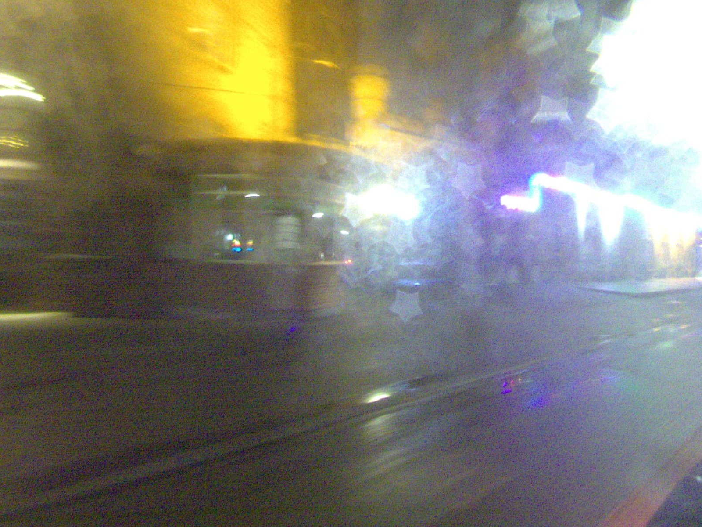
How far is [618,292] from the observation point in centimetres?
1768

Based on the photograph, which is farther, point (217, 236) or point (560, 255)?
point (560, 255)

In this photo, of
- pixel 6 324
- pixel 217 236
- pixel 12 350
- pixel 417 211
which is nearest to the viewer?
pixel 12 350

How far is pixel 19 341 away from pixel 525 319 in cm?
1001

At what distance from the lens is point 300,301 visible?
346 inches

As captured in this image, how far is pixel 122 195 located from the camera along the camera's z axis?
847cm

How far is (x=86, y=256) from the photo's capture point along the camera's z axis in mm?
8211

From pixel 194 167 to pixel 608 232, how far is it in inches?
976

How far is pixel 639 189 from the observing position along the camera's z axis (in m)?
28.1

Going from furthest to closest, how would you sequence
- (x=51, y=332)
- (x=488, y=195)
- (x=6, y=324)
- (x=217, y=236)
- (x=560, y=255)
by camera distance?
(x=560, y=255)
(x=488, y=195)
(x=217, y=236)
(x=6, y=324)
(x=51, y=332)

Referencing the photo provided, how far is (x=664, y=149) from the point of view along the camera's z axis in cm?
3205

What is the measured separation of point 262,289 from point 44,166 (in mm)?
4824

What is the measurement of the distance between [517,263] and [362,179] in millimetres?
13954

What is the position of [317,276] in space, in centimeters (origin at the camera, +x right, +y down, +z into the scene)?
(-68, 24, 894)

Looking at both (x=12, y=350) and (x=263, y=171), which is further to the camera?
(x=263, y=171)

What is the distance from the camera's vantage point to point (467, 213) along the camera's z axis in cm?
1861

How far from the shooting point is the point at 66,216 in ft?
26.9

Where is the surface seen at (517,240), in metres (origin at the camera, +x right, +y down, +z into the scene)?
(8.13, -1.07, 21.22)

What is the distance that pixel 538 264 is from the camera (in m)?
20.0

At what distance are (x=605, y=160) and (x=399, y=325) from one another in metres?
22.3

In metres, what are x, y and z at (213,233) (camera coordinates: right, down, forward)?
(-3.28, -0.69, 10.32)

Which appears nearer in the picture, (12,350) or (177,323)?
(12,350)

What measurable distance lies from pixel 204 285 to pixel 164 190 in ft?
7.48
